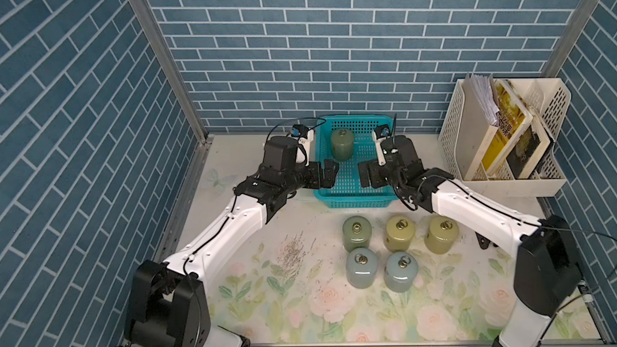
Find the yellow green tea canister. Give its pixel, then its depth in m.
(356, 230), 0.879 m
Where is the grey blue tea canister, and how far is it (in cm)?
(362, 263), 82.2 cm
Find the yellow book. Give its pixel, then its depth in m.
(514, 116), 0.945 m
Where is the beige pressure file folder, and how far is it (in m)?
(477, 131), 0.844 m
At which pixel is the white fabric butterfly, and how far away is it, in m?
(212, 175), 1.121 m
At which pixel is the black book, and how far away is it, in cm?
(526, 153), 100.3 cm
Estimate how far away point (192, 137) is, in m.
1.221
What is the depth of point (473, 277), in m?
0.901
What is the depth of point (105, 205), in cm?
77.1
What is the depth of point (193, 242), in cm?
48.6
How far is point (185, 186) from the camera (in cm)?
114.8
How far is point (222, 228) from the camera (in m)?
0.513
